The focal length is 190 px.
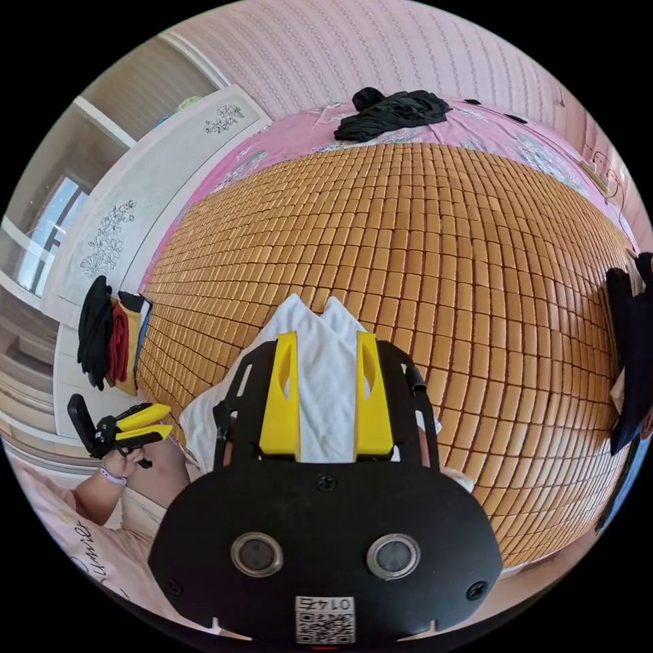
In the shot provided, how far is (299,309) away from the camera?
0.250 metres

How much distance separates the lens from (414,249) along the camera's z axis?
0.740ft

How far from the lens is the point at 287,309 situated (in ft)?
0.834

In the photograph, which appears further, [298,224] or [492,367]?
[298,224]

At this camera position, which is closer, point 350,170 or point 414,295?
point 414,295

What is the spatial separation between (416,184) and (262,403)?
0.384 metres

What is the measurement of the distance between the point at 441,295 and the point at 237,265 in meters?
0.350

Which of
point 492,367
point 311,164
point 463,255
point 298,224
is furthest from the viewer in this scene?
point 311,164

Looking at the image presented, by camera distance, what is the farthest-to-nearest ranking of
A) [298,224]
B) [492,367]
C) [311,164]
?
[311,164]
[298,224]
[492,367]

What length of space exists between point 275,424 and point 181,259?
0.667 meters

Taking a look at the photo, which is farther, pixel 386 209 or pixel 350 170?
pixel 350 170

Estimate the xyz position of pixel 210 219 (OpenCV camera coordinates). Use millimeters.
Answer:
(-385, -374, 493)

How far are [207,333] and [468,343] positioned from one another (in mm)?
392

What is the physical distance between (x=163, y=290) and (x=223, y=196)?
0.393 meters

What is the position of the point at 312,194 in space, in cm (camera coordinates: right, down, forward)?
(-3.0, -28.3, 33.1)

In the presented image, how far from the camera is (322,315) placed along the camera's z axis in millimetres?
238

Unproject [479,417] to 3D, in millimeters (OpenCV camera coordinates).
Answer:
(156, 86, 146)

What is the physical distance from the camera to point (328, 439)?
0.620 ft

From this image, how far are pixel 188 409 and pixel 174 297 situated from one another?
0.321 m

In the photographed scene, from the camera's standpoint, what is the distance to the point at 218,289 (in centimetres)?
33.9

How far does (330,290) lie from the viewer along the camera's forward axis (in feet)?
0.819

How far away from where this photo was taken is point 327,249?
0.888ft

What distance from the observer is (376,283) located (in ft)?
0.756
